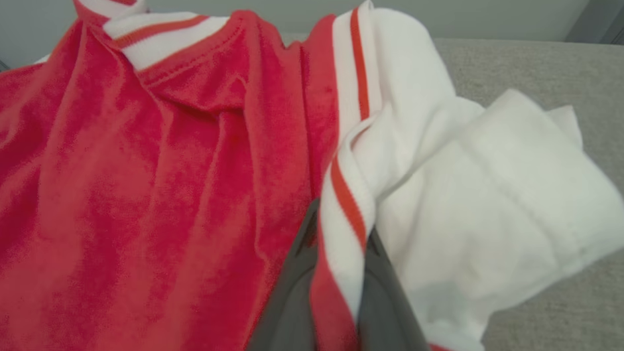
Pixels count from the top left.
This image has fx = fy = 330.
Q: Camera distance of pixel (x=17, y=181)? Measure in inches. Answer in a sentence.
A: The depth of pixel (x=17, y=181) is 4.3 in.
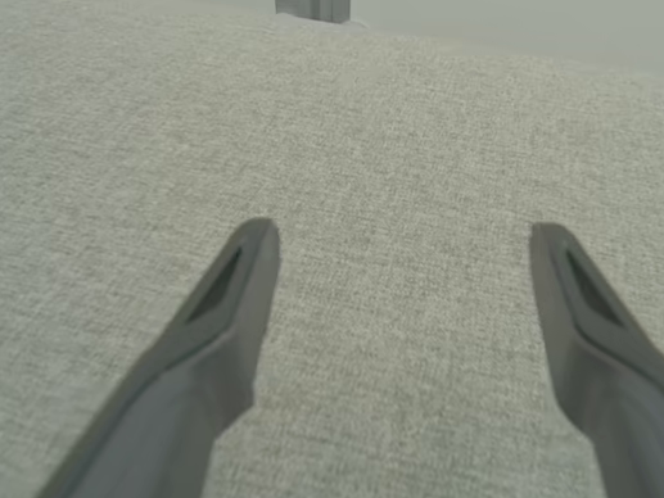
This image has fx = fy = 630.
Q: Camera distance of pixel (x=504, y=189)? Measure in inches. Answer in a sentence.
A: The depth of pixel (x=504, y=189) is 7.7 in.
